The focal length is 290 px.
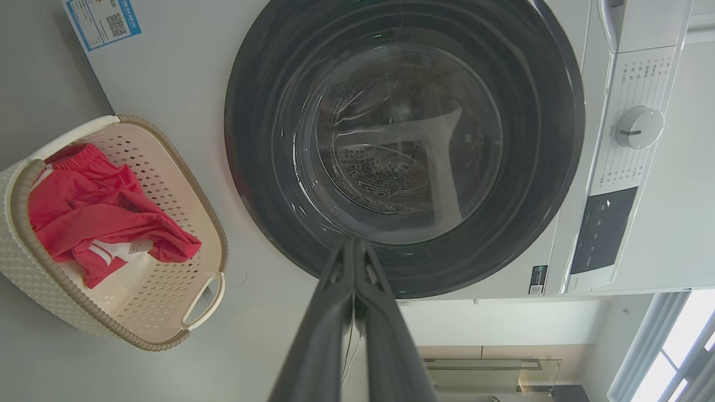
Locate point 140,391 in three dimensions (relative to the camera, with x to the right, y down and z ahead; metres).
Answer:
(-0.374, 0.329, 0.489)

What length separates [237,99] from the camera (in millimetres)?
383

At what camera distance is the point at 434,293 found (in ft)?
1.450

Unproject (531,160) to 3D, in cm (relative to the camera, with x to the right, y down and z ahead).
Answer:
(22.1, -5.1, 37.2)

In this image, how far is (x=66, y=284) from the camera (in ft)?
0.858

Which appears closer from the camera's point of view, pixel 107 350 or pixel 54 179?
pixel 54 179

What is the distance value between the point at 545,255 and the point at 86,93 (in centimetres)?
73.4

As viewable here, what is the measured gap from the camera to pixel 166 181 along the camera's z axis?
44.7 centimetres

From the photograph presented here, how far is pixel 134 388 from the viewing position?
479 mm

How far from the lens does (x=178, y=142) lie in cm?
45.2

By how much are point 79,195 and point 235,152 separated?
18.4 cm

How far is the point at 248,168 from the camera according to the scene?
42.4 centimetres

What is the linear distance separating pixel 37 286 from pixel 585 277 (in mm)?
674

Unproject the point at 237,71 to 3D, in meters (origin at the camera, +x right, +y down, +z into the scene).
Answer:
(-0.152, -0.164, 0.368)

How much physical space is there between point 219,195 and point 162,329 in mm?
212

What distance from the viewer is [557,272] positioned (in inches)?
17.24

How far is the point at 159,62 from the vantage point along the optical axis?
0.399 meters

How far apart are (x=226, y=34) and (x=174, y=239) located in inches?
10.57

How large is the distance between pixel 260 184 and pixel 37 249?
245 mm

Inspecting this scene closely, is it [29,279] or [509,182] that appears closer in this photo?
[29,279]
